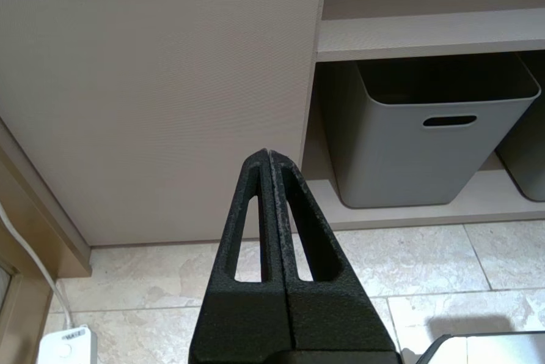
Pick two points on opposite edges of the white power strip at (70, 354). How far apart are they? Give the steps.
True size ≈ 9.8 cm
Opposite edges: (38, 354), (96, 354)
Apparent size = 96 - 38 = 58 px
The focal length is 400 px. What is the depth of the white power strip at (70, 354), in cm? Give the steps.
Distance from the camera = focal length · true size / apparent size = 400 · 9.8 / 58 = 67.6 cm
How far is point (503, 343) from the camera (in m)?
0.47
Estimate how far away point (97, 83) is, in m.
0.49
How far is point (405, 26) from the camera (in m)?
0.51
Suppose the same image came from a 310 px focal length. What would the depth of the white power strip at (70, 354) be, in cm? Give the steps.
Distance from the camera = focal length · true size / apparent size = 310 · 9.8 / 58 = 52.4 cm
